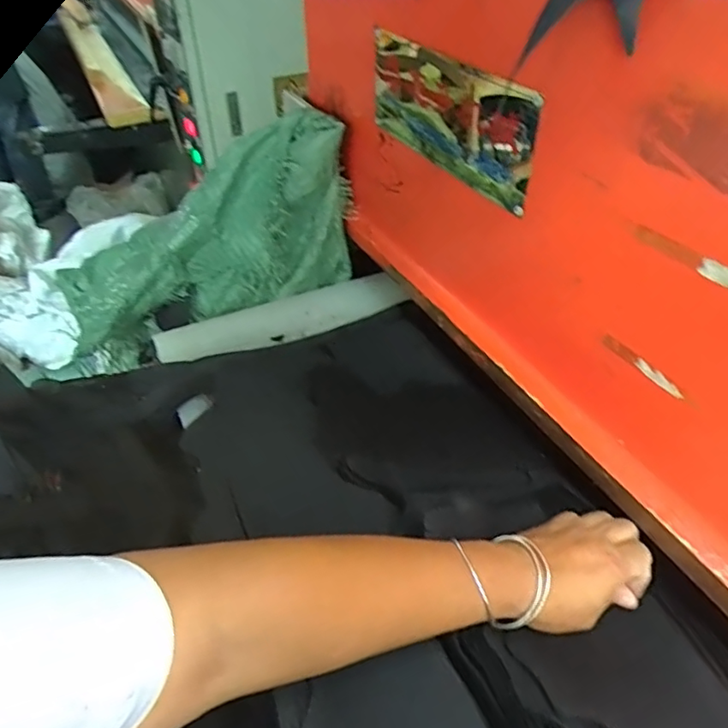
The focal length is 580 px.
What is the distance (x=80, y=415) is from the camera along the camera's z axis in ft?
2.037

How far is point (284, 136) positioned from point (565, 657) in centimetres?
66.5

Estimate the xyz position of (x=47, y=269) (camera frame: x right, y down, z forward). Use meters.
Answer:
(-0.629, -0.188, 1.155)

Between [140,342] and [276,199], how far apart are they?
0.285 m

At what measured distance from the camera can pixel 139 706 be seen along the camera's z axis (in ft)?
0.876

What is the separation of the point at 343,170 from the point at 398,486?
1.518 ft

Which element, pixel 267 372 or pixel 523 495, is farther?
pixel 267 372

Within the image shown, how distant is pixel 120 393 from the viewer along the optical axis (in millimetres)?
668

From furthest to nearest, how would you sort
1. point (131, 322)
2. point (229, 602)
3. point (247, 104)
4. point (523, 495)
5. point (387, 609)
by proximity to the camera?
point (247, 104) → point (131, 322) → point (523, 495) → point (387, 609) → point (229, 602)

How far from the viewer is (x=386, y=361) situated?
68.8 centimetres

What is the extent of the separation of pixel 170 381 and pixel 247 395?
0.325ft

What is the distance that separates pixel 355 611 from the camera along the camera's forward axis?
13.90 inches

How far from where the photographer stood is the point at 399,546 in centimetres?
39.9

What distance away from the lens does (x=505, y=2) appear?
0.653 m

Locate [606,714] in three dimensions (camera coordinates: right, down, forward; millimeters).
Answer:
(161, 232, 385)

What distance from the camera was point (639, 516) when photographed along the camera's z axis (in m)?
0.466

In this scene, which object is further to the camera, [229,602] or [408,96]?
[408,96]

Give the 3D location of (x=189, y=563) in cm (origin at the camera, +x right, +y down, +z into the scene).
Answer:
(-9.7, 11.1, 32.3)

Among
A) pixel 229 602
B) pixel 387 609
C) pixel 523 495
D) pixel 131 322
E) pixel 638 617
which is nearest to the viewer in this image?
pixel 229 602

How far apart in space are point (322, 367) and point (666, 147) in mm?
414

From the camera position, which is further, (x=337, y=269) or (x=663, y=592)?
(x=337, y=269)

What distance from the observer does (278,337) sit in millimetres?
730

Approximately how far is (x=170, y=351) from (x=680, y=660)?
2.013 ft
